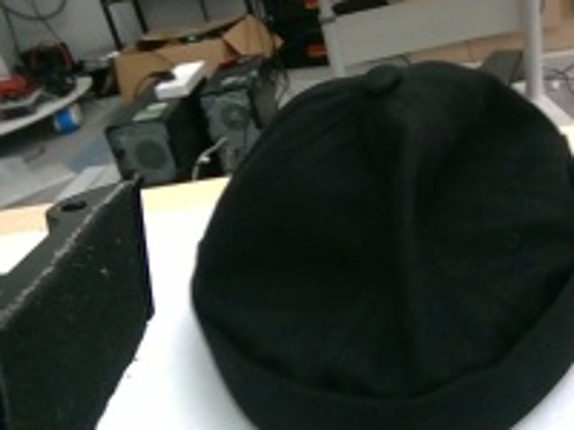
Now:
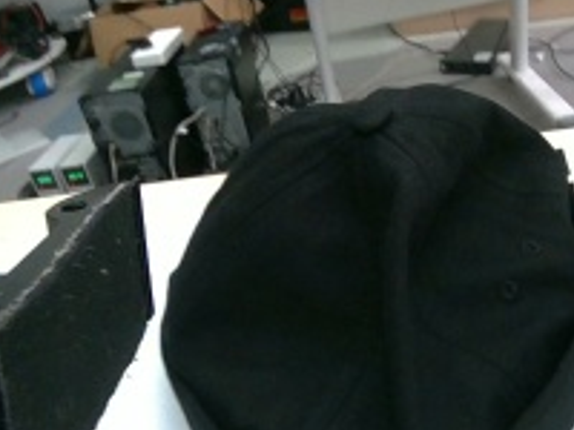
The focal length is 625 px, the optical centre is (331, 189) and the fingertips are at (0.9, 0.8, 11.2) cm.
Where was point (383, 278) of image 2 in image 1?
[392, 215]
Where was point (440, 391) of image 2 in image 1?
[446, 318]
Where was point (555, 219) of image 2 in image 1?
[554, 179]
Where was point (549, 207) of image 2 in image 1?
[548, 170]
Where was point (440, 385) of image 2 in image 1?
[446, 314]
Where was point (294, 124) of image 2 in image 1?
[311, 94]
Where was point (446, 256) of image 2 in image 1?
[452, 209]
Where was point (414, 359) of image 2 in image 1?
[421, 286]
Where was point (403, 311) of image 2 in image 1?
[410, 243]
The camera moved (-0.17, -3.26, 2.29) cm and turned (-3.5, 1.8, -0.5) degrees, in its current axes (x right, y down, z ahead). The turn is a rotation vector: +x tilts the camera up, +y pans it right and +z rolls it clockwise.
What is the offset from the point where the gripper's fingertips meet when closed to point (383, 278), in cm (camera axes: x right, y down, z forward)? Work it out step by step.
In image 1: (392, 215)
Lens distortion: small
Corrected for the turn = (392, 215) rotated by (3.5, -1.8, 0.5) degrees = (372, 177)
Parallax in y = 177 - 278 = -101 px
Pixels from centre = 177 - 189 = -12 px
Depth = (focal length * move down - pixels from centre * move ahead) / parallax = (625 * (-3.26) - (-12) * 2.29) / (-101) = (-2037.5 - (-27.48)) / (-101) = -2010.02 / (-101) = 19.9 cm
Right of the camera = (x - centre x) * depth / focal length = (383 - 331) * 19.9 / 625 = 1.7 cm
Down from the camera = (y - centre y) * depth / focal length = (278 - 189) * 19.9 / 625 = 2.8 cm
Offset = (right, down, depth) - fingertips = (1.7, 2.8, 19.9) - (0.9, 0.8, 11.2) = (0.8, 2.0, 8.7) cm
Would closing now pinch that exact spot? no
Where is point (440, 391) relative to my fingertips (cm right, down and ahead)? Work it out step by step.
In image 1: (446, 318)
Lens distortion: small
Corrected for the turn = (446, 318) rotated by (3.5, -1.8, 0.5) degrees = (424, 279)
Parallax in y = 279 - 391 = -112 px
Pixels from centre = 279 - 189 = 90 px
Depth = (focal length * move down - pixels from centre * move ahead) / parallax = (625 * (-3.26) - 90 * 2.29) / (-112) = (-2037.5 - 206.1) / (-112) = -2243.6 / (-112) = 20.0 cm
Right of the camera = (x - centre x) * depth / focal length = (440 - 331) * 20.0 / 625 = 3.5 cm
Down from the camera = (y - centre y) * depth / focal length = (391 - 189) * 20.0 / 625 = 6.5 cm
Offset = (right, down, depth) - fingertips = (3.5, 6.5, 20.0) - (0.9, 0.8, 11.2) = (2.6, 5.7, 8.8) cm
Would closing now pinch that exact spot? no
